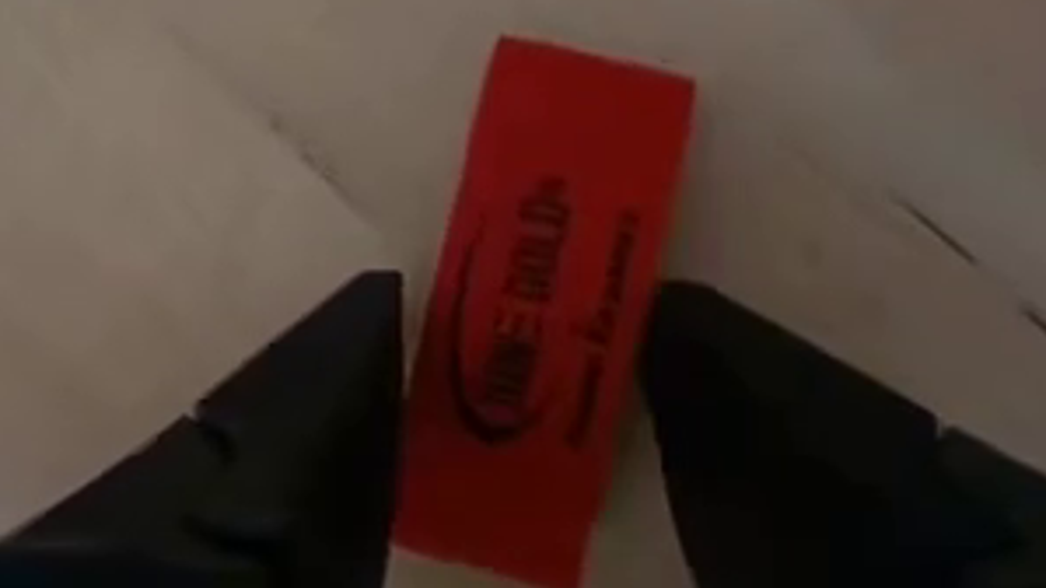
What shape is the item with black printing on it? It is a long rectangle.
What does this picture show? A flat red item with black printing lies on a pale surface between two dark gripper fingers.
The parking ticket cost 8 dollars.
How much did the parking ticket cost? 8 dollars
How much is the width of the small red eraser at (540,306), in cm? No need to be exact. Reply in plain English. From the image, the width of the small red eraser at (540,306) is estimated at 2 centimeters.
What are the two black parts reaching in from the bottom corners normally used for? Gripping and picking things up
